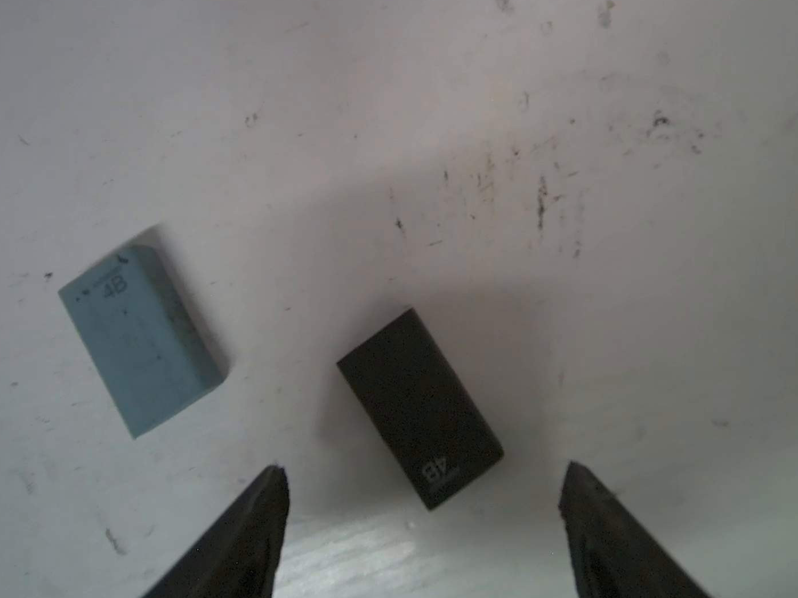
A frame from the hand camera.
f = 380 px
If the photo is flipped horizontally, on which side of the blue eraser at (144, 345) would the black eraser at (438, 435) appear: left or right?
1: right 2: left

2

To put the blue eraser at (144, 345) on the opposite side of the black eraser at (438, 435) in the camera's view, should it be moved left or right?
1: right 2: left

1

